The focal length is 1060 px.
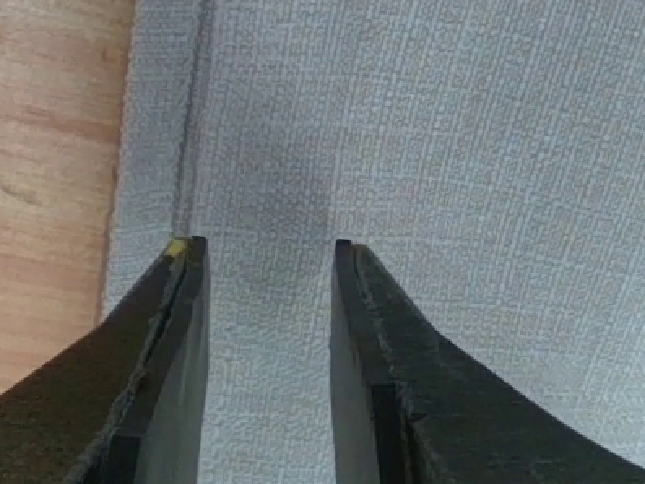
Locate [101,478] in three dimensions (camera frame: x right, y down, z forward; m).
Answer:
(-0.015, 0.016, 0.074)

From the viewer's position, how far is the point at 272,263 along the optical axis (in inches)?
6.60

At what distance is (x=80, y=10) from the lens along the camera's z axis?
0.145 m

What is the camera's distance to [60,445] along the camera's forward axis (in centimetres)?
8.0

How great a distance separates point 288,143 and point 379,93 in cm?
1.6

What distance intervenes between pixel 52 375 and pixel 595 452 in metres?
0.047

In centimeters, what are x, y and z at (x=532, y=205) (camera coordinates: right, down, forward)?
(3.3, -0.6, 16.9)

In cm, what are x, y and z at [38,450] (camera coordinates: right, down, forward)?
(-2.1, 1.5, 7.9)

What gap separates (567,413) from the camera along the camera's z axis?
0.189 m

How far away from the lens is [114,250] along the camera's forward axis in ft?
0.534

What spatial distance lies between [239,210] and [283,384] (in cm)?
3.3

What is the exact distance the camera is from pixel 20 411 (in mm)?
87

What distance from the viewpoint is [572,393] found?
0.187 metres

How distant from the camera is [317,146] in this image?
159mm

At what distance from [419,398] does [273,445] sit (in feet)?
0.316

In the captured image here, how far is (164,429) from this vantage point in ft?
0.300
